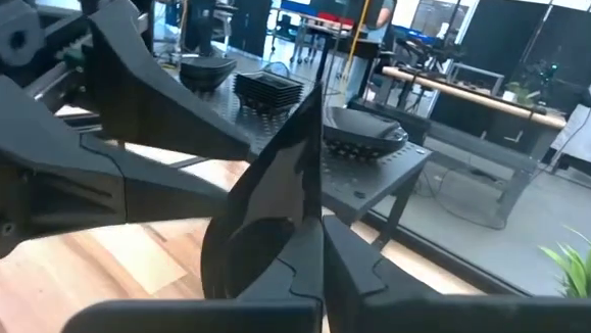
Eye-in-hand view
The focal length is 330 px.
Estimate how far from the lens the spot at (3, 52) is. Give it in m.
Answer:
0.11
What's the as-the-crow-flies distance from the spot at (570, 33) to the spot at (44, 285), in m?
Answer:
4.06
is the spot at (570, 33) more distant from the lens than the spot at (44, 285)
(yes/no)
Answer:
Yes
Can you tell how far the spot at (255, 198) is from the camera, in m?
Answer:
0.12
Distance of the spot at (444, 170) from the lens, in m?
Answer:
2.71
